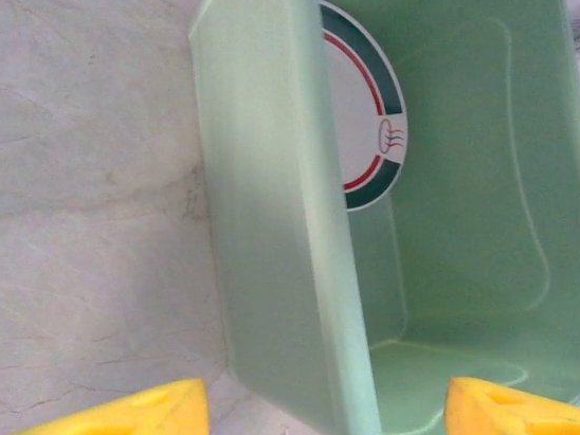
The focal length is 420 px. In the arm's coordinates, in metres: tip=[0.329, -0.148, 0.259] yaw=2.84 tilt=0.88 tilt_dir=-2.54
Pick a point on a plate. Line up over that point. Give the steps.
Plate: pixel (369, 113)
Where the gripper would land: (117, 351)
Error right in the picture ≈ 0.190 m
Error up in the picture ≈ 0.210 m
Picture right, in the arm's axes = (cos(yaw), sin(yaw)) = (cos(2.84), sin(2.84)) = (-0.955, 0.297)
Picture up, in the arm's axes = (-sin(yaw), cos(yaw)) = (-0.297, -0.955)
Move = error right × picture right + error up × picture up = 0.190 × (-0.955, 0.297) + 0.210 × (-0.297, -0.955) = (-0.244, -0.144) m
Goal = tip + move = (0.329, -0.148) + (-0.244, -0.144) = (0.085, -0.292) m
Distance to move = √((-0.244)² + (-0.144)²) = 0.283 m
Lined up already (within 0.02 m)? 0.283 ≥ 0.02, so no
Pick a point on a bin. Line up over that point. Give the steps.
Bin: pixel (473, 273)
Where the gripper would land: (117, 351)
Error right in the picture ≈ 0.276 m
Error up in the picture ≈ 0.061 m
Picture right, in the arm's axes = (cos(yaw), sin(yaw)) = (cos(2.84), sin(2.84)) = (-0.955, 0.297)
Picture up, in the arm's axes = (-sin(yaw), cos(yaw)) = (-0.297, -0.955)
Move = error right × picture right + error up × picture up = 0.276 × (-0.955, 0.297) + 0.061 × (-0.297, -0.955) = (-0.282, 0.024) m
Goal = tip + move = (0.329, -0.148) + (-0.282, 0.024) = (0.047, -0.124) m
Distance to move = √((-0.282)² + 0.024²) = 0.283 m
Lined up already (within 0.02 m)? 0.283 ≥ 0.02, so no
